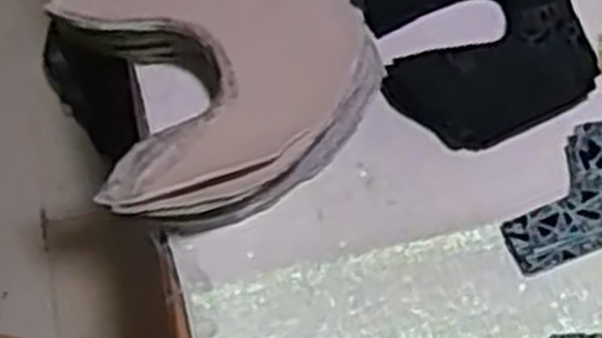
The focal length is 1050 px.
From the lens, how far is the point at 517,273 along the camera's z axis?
0.61 metres

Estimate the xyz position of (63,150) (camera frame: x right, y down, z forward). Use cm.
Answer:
(-34.1, -2.7, 150.9)

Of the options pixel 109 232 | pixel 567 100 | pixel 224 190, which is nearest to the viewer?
pixel 224 190

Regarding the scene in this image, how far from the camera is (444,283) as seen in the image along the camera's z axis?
61.1cm

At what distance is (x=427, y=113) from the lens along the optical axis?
2.126 ft

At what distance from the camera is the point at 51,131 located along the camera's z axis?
59.87 inches

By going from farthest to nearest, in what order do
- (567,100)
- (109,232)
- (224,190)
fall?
(109,232) > (567,100) > (224,190)

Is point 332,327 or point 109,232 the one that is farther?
point 109,232

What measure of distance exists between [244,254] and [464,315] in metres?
0.14

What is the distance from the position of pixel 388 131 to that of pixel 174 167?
0.475 ft

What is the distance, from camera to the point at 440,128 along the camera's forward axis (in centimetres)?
64.7

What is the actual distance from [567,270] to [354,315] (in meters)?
0.13

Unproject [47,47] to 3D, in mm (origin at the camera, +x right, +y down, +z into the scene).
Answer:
(-365, -175, 1525)

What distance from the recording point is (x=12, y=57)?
5.122 ft

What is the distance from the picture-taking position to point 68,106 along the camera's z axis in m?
1.53

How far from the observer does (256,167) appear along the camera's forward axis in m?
0.58

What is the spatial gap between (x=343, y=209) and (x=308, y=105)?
74mm

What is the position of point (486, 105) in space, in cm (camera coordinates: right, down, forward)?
(11.5, -4.0, 65.0)

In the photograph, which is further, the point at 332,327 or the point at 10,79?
the point at 10,79

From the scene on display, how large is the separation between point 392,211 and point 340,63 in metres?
0.10

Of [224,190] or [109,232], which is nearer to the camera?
[224,190]

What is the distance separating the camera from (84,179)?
4.911ft

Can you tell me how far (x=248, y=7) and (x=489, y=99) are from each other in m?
0.16
